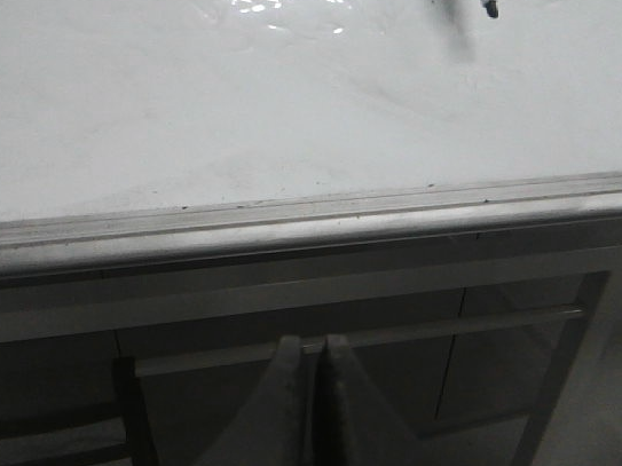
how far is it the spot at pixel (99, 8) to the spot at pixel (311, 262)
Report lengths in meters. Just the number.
0.134

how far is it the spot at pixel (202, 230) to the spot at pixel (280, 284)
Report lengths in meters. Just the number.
0.045

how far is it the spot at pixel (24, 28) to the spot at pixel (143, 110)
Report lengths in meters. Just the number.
0.054

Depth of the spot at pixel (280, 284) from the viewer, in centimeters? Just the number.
24.9

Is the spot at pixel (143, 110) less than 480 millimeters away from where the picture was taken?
Yes.

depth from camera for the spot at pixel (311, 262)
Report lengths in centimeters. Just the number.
24.2

